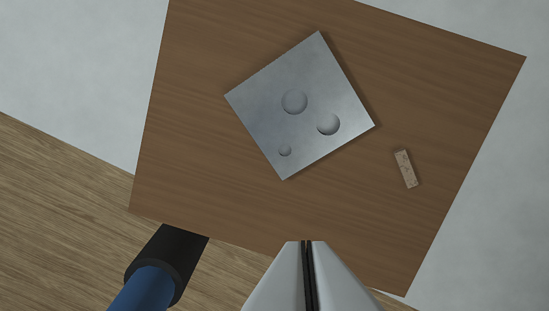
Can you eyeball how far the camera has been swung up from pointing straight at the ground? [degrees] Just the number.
17

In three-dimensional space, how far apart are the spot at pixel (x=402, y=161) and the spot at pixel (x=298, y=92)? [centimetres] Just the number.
15.8

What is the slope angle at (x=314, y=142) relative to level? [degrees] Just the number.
0

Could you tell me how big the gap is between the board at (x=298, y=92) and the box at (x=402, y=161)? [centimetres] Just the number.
4.6

